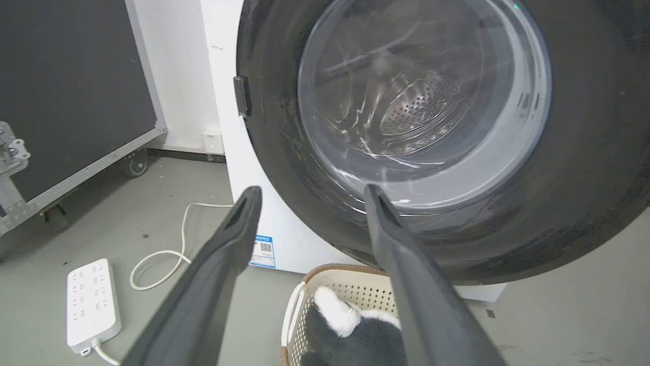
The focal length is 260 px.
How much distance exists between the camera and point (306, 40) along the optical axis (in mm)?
380

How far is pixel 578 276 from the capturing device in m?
0.689

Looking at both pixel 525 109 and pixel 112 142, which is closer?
pixel 525 109

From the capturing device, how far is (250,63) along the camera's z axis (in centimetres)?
37.0

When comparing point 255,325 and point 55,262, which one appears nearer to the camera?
point 255,325

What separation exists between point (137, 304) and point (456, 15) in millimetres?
855

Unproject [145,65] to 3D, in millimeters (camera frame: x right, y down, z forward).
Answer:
(-704, -462, 970)

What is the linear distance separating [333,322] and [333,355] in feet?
0.191

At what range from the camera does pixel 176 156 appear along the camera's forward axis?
1.226m

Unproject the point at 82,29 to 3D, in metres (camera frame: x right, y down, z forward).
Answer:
(-0.734, -0.465, 0.719)

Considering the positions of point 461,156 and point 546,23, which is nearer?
point 546,23

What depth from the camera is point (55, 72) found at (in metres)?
0.668

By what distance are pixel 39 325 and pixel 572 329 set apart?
1.221m

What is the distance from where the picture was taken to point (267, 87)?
395mm

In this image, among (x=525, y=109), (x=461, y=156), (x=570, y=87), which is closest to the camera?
(x=570, y=87)

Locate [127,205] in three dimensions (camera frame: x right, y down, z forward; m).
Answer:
(-0.723, 0.085, 0.920)

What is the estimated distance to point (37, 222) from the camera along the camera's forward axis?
2.703ft

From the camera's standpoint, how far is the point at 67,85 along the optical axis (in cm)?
70.9

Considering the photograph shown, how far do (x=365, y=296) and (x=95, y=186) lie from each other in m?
1.171

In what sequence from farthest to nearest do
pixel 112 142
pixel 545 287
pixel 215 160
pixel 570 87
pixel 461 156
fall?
pixel 215 160 > pixel 112 142 > pixel 545 287 > pixel 461 156 > pixel 570 87

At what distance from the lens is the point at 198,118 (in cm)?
109.4

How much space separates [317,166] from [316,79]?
0.147m

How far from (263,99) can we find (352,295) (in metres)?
0.421
